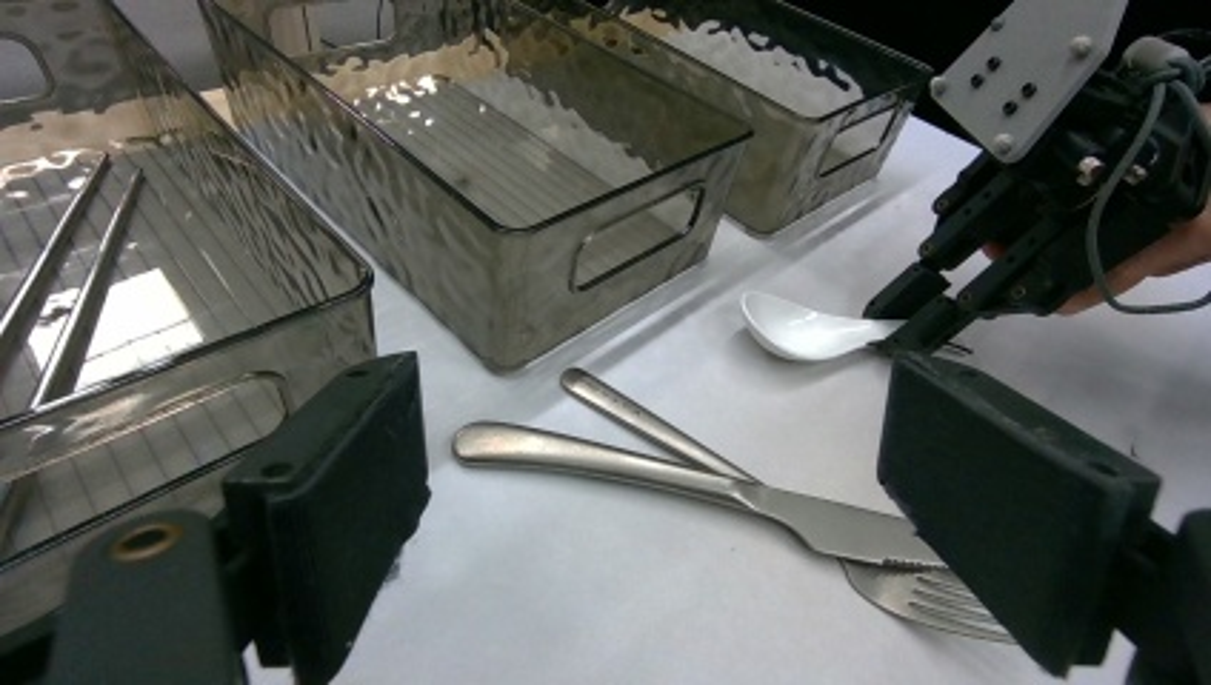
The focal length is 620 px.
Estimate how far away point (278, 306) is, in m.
0.27
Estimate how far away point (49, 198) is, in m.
0.30
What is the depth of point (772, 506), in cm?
23.3
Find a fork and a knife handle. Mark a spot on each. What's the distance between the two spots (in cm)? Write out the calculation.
Fork: pixel (926, 597), depth ≈ 22.2 cm
Knife handle: pixel (492, 443), depth ≈ 23.8 cm
Offset in the image plane ≈ 16.8 cm
Depth offset = 23.8 - 22.2 = 1.6 cm
Total distance = √(offset in the image plane² + depth offset²) = √(16.8² + 1.6²) = 16.9 cm
